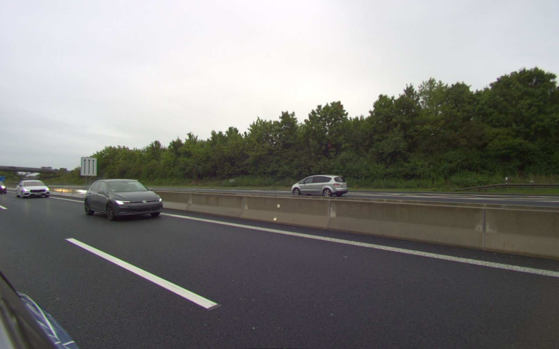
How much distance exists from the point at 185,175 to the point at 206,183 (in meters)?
7.97

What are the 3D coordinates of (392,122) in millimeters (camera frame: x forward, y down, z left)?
(36052, -6224, -14568)

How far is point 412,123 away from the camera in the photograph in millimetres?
36449

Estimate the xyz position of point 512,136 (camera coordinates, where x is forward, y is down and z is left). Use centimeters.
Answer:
(2931, -362, -2399)

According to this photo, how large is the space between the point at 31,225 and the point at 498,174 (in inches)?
1422

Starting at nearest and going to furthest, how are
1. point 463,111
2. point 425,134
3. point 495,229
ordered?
point 495,229
point 463,111
point 425,134

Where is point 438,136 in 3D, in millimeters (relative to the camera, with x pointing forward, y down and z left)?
(38436, -4789, -21563)

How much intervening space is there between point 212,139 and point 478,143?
44634mm

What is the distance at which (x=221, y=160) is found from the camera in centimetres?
5229

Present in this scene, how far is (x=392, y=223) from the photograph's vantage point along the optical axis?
6.81 meters

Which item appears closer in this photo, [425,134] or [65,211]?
[65,211]

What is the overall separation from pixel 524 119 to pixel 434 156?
8.73 metres

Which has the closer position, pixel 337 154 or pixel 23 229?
pixel 23 229

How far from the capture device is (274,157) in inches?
2003

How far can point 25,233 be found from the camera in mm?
8281

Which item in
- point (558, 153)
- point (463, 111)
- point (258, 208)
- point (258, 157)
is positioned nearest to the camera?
point (258, 208)

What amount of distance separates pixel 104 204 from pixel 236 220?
16.2ft

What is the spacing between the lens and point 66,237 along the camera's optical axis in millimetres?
7628

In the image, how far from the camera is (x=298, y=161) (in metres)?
44.2

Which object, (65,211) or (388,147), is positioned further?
(388,147)

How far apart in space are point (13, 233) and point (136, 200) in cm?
350

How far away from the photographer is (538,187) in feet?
79.2

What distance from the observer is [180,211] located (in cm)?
1274
